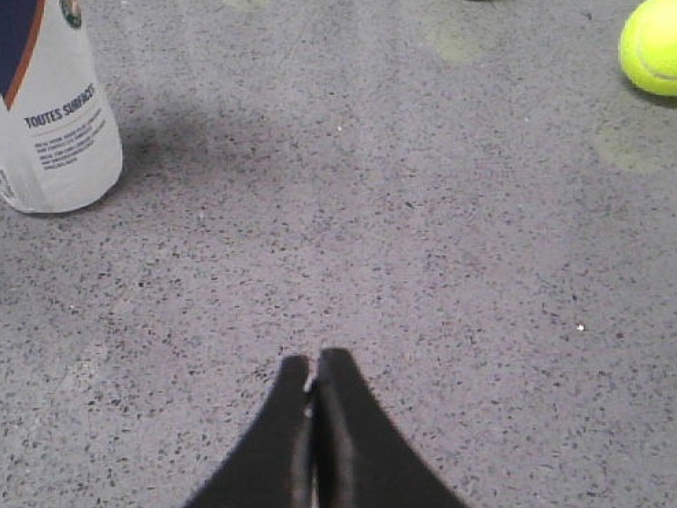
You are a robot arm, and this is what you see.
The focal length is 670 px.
Q1. Is point column 52, row 409 or is point column 654, row 221 the farther one from the camera?
A1. Point column 654, row 221 sits farther back.

Q2. From the camera, how far is point column 313, row 308, in centimeters?
A2. Looks like 33.3 centimeters.

Q3. How far is it from point column 654, row 221 over to point column 354, row 343, in centimeters?
A3. Roughly 18.3 centimeters.

Q4. By what amount is point column 456, row 80 deeper than point column 651, row 286, in centimeters?
A4. Something like 12.0 centimeters.

Q5. Estimate the distance between the camera and point column 18, row 147. Give it in centimeters.
A5. Looks like 34.1 centimeters.

Q6. From this vantage point, how far off is point column 354, row 343, in centimeters?
A6. 32.0 centimeters or so.

Q7. Measure point column 456, row 80 to point column 313, row 308, straight line. Give it in centimeters.
A7. That's roughly 21.8 centimeters.

